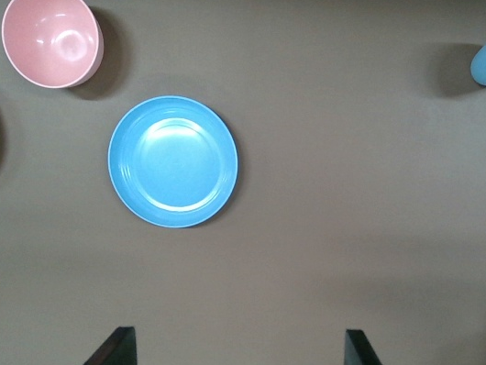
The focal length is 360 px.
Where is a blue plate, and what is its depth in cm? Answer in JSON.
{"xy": [171, 151], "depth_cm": 54.6}
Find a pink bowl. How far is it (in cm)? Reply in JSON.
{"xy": [51, 35], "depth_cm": 52.1}
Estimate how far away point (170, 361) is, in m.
0.607
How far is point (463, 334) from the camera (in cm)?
57.6
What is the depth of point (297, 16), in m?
0.515
